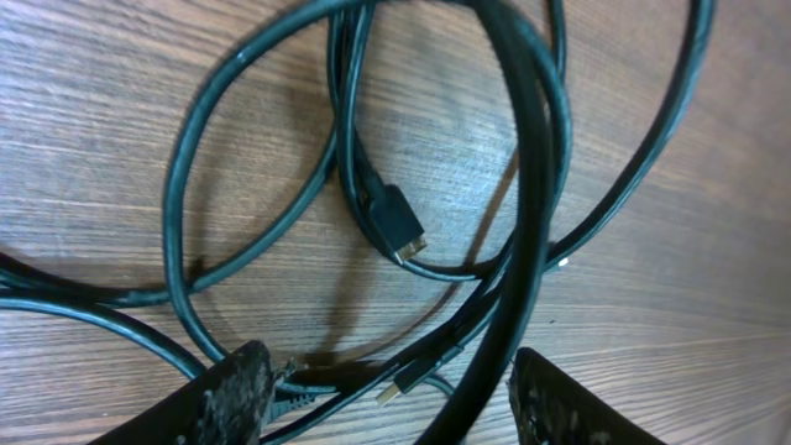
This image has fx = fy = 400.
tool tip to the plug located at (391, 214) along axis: 6.6 cm.
